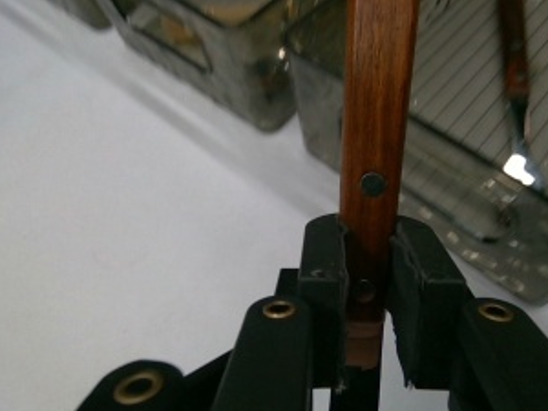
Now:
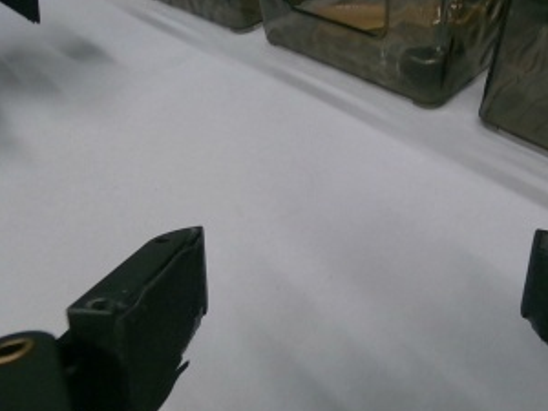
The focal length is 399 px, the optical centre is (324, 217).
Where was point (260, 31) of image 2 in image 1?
[116, 34]
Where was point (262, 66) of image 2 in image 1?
[120, 80]
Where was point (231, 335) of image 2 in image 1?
[88, 376]
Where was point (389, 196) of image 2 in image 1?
[220, 236]
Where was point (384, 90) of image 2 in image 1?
[231, 111]
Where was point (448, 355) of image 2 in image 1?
hidden
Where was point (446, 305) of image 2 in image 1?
hidden
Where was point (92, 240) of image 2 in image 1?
out of view
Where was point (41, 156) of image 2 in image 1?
out of view
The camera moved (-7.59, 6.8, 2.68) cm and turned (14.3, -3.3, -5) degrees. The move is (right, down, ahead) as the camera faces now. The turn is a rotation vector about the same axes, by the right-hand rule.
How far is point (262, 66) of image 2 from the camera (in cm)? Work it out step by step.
In image 1: (120, 80)
Lens distortion: small
With the camera's turn undone = (120, 80) rotated by (-14.3, 3.3, 5) degrees = (166, 172)
Disparity in y = 172 - 66 = 106 px
Pixels from centre = 172 - 217 = -45 px
Depth = (focal length × move down - pixels from centre × move ahead) / disparity = (399 × 6.8 - (-45) × 2.68) / 106 = (2713.2 - (-120.6)) / 106 = 2833.8 / 106 = 26.7 cm
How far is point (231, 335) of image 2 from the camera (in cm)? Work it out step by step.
In image 1: (88, 376)
Lens distortion: small
With the camera's turn undone = (88, 376) rotated by (-14.3, 3.3, 5) degrees = (70, 474)
Disparity in x = 70 - 231 = -161 px
Pixels from centre = 70 - 324 = -254 px
Depth = (focal length × move right - pixels from centre × move ahead) / disparity = (399 × (-7.59) - (-254) × 2.68) / (-161) = (-3028.41 - (-680.72)) / (-161) = -2347.69 / (-161) = 14.6 cm
